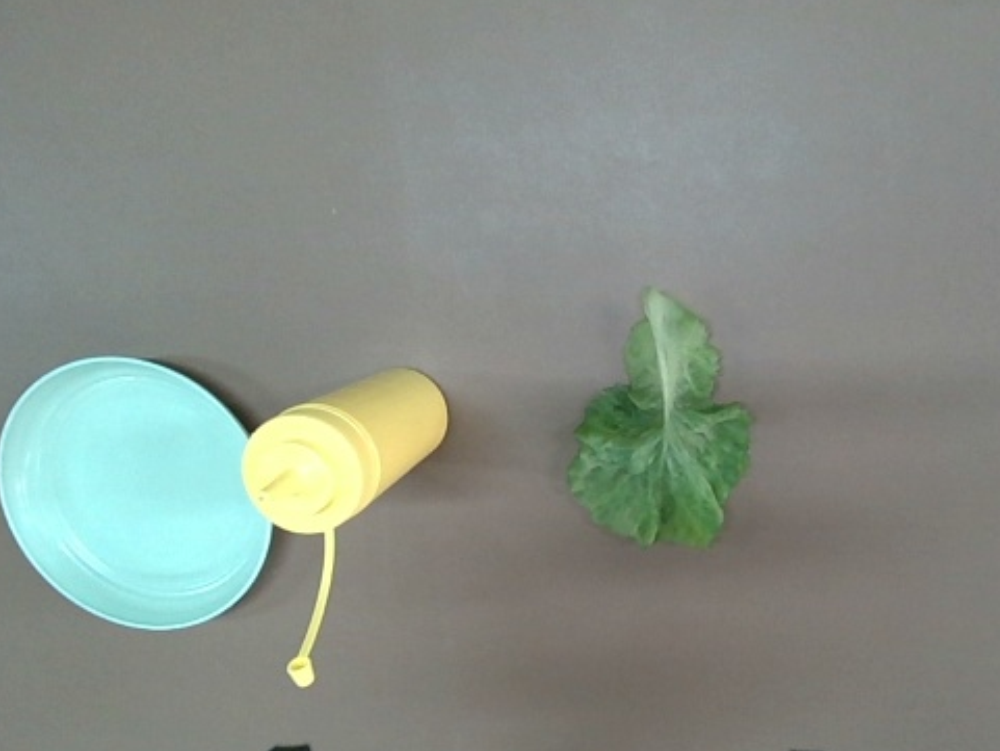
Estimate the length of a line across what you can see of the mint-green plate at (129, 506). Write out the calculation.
True size ≈ 19.9 cm
Edges: (94, 358), (167, 629)
Size in pixels = √((167 − 94)² + (629 − 358)²) = 281 px
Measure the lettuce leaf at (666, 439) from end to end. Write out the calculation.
True size ≈ 14.1 cm
Edges: (623, 533), (710, 344)
Size in pixels = √((710 − 623)² + (533 − 344)²) = 208 px
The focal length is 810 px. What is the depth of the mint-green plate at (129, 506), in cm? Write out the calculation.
Distance = focal length × true size ÷ size in pixels = 810 × 19.9 ÷ 281 = 57.4 cm
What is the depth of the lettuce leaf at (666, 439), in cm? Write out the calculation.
Distance = focal length × true size ÷ size in pixels = 810 × 14.1 ÷ 208 = 54.9 cm
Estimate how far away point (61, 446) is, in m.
0.57
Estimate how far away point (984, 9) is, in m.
0.47
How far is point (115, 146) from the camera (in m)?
0.52
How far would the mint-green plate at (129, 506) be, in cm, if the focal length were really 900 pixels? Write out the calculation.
Distance = focal length × true size ÷ size in pixels = 900 × 19.9 ÷ 281 = 63.7 cm
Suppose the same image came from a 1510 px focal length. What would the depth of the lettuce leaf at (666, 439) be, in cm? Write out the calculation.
Distance = focal length × true size ÷ size in pixels = 1510 × 14.1 ÷ 208 = 102.4 cm
